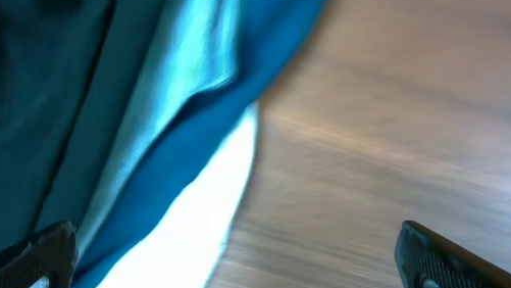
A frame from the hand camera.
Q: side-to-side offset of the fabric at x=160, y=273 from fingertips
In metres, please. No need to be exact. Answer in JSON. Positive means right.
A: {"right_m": -0.05}
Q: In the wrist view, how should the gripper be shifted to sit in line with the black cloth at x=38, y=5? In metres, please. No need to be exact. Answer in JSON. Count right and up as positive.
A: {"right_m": -0.10, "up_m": 0.05}
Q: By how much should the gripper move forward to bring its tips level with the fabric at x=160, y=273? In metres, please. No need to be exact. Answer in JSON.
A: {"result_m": 0.08}
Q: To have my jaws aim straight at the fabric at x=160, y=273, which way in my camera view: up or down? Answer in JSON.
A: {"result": "down"}
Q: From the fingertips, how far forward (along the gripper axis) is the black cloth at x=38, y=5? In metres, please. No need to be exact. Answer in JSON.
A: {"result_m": 0.11}
